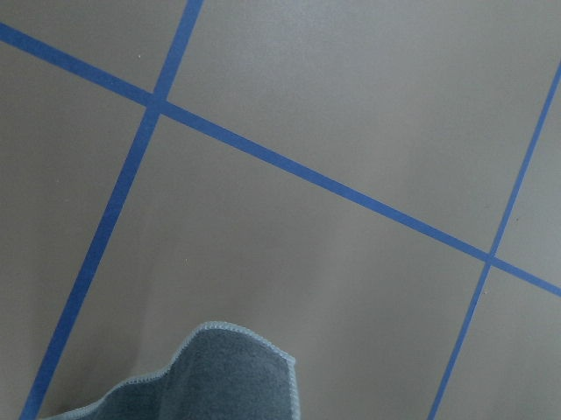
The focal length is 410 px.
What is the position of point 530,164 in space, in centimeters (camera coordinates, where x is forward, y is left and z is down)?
(47.1, -28.9, -5.6)

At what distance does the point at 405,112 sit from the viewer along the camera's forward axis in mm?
383

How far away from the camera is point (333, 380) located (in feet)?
1.281

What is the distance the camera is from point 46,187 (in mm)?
266

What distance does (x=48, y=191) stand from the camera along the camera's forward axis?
267 mm

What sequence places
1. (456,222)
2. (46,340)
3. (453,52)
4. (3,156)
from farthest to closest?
(456,222) → (453,52) → (46,340) → (3,156)

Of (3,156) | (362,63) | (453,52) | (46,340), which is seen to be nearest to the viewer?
(3,156)

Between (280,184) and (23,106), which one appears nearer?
(23,106)

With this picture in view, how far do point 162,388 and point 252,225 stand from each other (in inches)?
5.51

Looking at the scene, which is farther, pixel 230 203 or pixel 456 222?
pixel 456 222

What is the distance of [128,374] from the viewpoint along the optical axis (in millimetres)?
306

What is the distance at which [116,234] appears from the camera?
28.9 cm

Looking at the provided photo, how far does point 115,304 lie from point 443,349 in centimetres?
34.8

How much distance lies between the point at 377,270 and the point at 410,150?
0.120 meters

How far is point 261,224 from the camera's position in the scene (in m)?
0.336

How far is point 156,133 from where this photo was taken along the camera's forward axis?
0.955 ft

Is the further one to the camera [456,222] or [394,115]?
[456,222]

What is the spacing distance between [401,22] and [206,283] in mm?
287

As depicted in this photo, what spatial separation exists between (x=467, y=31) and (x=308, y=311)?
0.315 m

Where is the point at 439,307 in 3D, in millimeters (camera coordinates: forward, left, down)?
(439, -171, 103)

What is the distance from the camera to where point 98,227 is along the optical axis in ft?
0.929

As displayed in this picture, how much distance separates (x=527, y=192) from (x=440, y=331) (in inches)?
7.60

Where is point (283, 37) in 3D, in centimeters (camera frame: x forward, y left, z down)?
(32.2, -0.2, -13.9)
